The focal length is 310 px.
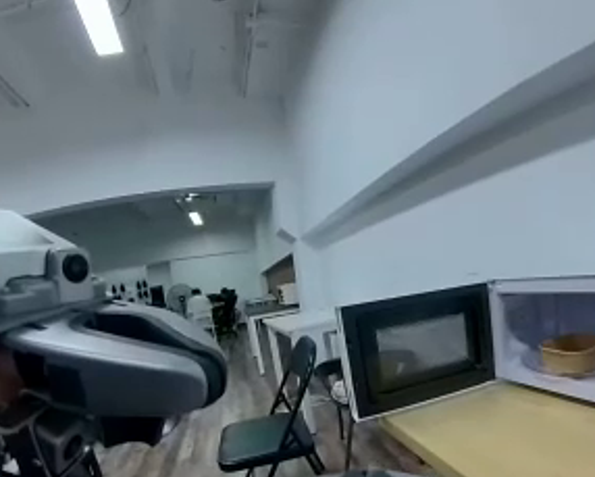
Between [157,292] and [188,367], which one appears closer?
[188,367]

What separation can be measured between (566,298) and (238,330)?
4913 mm

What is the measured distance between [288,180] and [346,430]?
2.687 metres

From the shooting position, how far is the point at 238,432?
1282 millimetres

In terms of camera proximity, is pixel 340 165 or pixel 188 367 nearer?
pixel 188 367

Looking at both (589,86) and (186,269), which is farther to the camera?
(186,269)

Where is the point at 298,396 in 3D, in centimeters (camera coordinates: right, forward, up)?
(-1.3, 109.8, -59.4)

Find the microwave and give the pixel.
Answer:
(593, 346)

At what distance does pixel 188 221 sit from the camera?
5330mm

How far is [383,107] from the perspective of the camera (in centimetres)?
144.1

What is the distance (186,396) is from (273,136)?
3805 mm

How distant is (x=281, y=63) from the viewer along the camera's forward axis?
10.560 ft

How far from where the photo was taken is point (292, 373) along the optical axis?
56.08 inches

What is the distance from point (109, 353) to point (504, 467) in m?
0.496

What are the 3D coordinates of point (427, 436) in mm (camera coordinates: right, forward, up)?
(225, 448, -346)

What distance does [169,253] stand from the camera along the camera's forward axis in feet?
17.150

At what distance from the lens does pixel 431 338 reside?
0.607m

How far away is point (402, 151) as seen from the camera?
4.271ft
